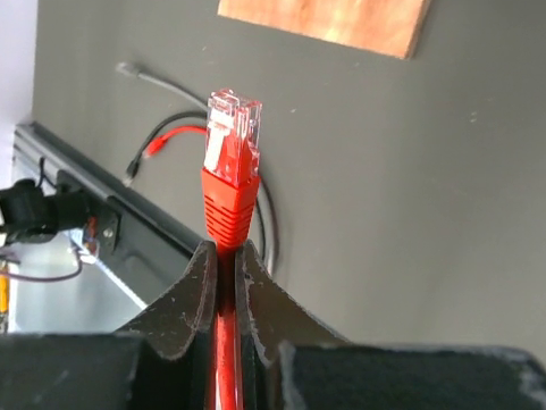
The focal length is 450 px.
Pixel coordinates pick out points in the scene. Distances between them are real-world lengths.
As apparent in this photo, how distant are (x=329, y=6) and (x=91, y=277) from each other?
1.975ft

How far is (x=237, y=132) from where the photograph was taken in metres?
0.10

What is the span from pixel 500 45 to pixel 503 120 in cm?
5.5

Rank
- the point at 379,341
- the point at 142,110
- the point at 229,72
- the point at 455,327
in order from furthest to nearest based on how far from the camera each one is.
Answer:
1. the point at 142,110
2. the point at 229,72
3. the point at 379,341
4. the point at 455,327

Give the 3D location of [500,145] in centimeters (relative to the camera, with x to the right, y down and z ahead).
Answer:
(17.1, -4.5, 34.4)

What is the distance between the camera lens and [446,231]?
0.38 meters

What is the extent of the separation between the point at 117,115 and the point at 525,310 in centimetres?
55.7

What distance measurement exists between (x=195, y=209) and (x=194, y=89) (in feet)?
0.50

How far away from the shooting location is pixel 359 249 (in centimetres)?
43.4

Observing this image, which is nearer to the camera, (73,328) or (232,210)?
(232,210)

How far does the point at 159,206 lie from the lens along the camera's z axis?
0.62 metres

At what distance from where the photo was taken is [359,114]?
409 millimetres

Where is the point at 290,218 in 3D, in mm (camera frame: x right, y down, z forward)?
(17, 14, 479)

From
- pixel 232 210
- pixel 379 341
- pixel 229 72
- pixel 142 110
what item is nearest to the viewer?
pixel 232 210

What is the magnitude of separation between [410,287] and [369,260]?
4.3cm

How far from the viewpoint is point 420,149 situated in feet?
1.25

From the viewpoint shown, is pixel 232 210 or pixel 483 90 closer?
pixel 232 210

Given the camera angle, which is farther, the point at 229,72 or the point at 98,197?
the point at 98,197

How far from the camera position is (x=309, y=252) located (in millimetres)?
471

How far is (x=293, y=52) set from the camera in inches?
17.31

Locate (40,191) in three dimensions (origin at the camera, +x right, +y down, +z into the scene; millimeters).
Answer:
(-356, -21, 655)

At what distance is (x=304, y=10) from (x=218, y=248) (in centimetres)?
35.0

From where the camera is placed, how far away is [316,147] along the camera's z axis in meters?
0.44
